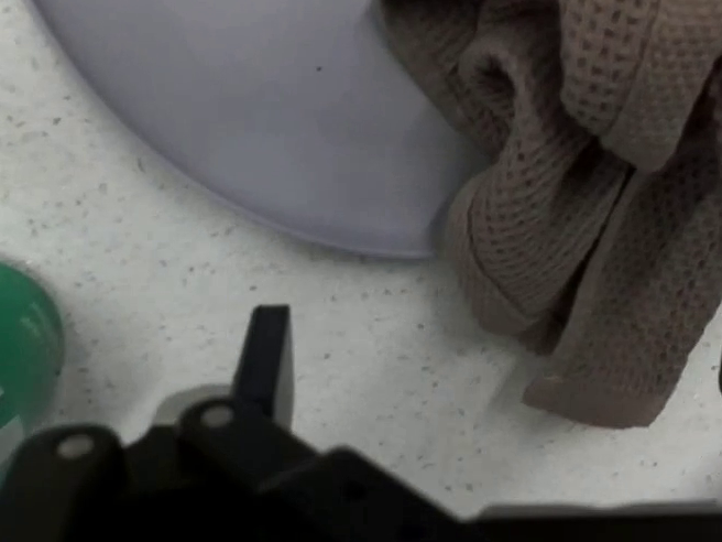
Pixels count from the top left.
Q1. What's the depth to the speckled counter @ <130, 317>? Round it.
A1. 0.28 meters

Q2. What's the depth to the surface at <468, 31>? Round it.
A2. 0.25 meters

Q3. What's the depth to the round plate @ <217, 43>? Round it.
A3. 0.24 meters

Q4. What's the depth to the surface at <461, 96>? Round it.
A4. 0.26 meters

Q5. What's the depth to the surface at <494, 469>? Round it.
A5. 0.34 meters

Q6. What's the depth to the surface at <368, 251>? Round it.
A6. 0.27 meters

